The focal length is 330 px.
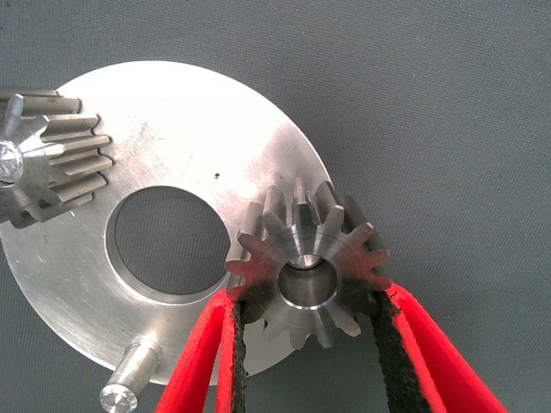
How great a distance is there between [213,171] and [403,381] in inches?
3.53

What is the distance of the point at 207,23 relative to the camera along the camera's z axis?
0.112 meters

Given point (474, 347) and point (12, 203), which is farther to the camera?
point (474, 347)

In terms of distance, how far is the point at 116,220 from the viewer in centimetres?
13.4

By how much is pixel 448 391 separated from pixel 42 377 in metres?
0.183

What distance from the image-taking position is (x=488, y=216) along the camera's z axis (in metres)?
0.127

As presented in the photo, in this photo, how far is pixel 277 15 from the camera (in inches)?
4.36

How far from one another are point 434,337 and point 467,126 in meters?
0.082

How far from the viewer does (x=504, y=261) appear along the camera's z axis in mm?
133

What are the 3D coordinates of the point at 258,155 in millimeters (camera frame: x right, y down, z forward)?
(-7, -21, 121)

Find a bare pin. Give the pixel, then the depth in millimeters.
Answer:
(130,383), 124 millimeters

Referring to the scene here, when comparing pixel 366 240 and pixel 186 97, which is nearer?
pixel 366 240

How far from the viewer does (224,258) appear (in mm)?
139

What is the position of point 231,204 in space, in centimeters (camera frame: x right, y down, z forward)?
(-1.8, -0.3, 12.7)

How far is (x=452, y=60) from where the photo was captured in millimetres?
112

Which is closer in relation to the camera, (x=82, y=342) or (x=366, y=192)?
(x=366, y=192)

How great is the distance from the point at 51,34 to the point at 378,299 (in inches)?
5.47

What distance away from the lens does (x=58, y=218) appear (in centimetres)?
12.9
